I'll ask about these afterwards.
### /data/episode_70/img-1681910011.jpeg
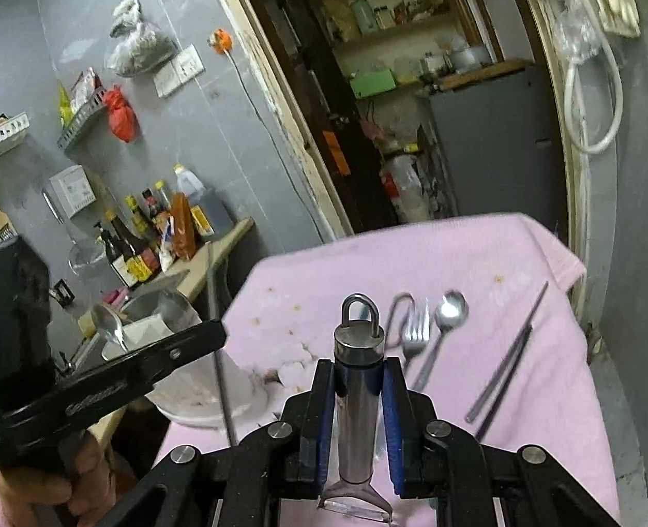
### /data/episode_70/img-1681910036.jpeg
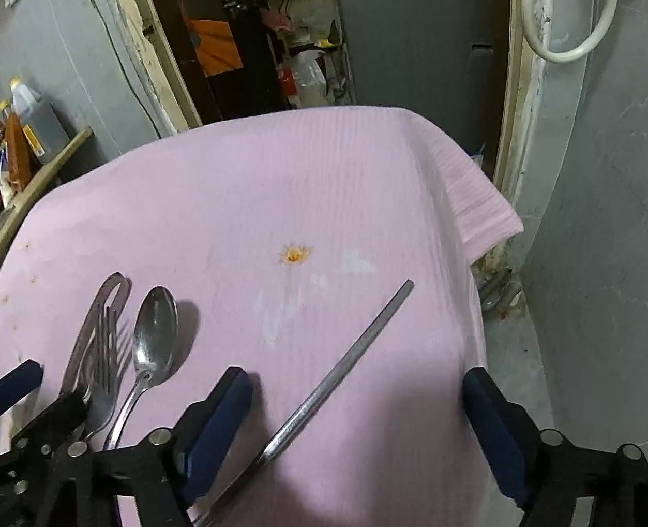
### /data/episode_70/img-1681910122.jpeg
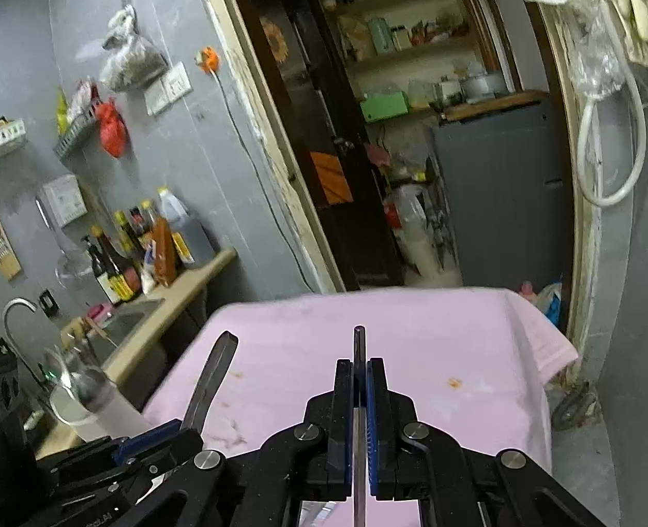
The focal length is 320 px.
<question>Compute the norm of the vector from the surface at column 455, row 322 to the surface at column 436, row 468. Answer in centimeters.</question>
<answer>30.4 cm</answer>
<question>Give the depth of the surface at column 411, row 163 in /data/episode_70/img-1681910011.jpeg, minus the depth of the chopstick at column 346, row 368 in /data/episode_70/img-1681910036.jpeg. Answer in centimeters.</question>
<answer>153.6 cm</answer>
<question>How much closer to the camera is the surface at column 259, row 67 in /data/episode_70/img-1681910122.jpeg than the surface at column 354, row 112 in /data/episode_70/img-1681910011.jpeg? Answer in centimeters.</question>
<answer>85.6 cm</answer>
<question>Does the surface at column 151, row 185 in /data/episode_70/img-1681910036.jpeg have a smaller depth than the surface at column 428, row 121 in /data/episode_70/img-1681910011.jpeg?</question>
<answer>yes</answer>
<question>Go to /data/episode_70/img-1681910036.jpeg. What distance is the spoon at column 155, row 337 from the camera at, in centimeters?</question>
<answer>11.4 cm</answer>
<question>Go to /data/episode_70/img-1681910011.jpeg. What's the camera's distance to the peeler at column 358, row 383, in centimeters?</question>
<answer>10.9 cm</answer>
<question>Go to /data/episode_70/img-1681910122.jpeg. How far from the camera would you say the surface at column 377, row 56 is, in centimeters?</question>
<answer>156.8 cm</answer>
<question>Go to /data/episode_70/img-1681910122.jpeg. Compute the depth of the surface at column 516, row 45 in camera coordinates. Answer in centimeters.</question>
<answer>102.6 cm</answer>
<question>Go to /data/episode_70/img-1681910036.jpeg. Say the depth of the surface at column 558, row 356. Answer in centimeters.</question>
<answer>62.5 cm</answer>
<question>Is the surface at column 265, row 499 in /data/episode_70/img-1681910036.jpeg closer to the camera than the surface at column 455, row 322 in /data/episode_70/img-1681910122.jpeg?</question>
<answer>yes</answer>
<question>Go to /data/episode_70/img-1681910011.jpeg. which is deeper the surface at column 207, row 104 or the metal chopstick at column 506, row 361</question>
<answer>the surface at column 207, row 104</answer>
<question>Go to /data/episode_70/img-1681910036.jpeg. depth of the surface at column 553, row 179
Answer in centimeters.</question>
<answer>58.7 cm</answer>
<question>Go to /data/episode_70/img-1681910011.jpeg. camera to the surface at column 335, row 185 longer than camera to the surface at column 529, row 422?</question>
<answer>yes</answer>
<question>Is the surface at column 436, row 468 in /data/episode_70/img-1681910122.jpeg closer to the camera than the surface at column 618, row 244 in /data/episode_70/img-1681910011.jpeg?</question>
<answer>yes</answer>
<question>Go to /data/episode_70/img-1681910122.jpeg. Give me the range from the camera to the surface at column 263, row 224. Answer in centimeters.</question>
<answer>83.2 cm</answer>
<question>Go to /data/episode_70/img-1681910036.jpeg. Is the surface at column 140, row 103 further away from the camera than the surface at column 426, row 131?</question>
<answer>yes</answer>
